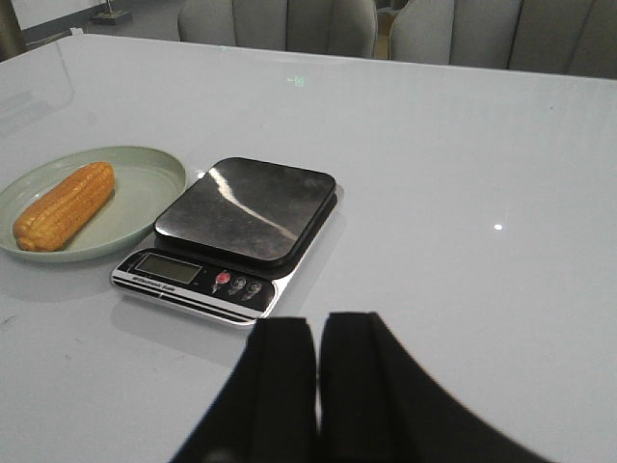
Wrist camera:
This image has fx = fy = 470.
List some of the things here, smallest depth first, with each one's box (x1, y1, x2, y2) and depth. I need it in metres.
1. black digital kitchen scale: [111, 157, 336, 326]; 0.400 m
2. light green plate: [0, 147, 187, 262]; 0.550 m
3. gray chair: [389, 0, 617, 78]; 1.015 m
4. gray chair: [178, 0, 377, 58]; 1.167 m

